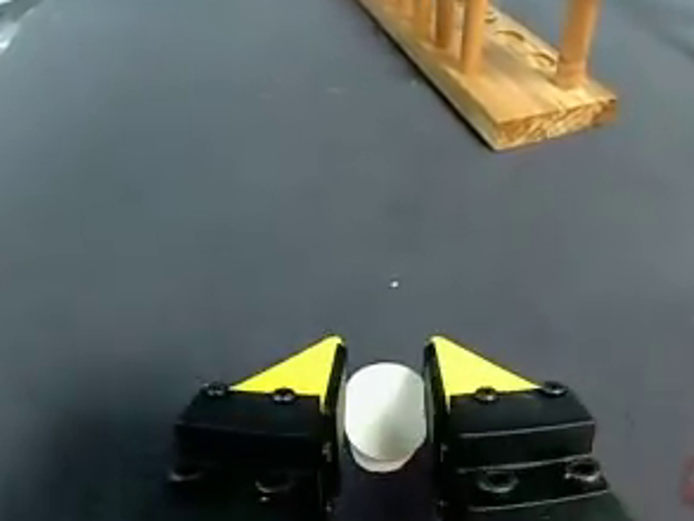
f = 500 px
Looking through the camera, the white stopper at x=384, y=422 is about 10cm away.
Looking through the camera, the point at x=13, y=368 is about 14cm away.
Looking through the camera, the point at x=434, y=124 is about 22cm away.
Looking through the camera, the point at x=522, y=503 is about 7cm away.
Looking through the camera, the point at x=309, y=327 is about 15cm away.
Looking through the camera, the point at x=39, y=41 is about 33cm away.
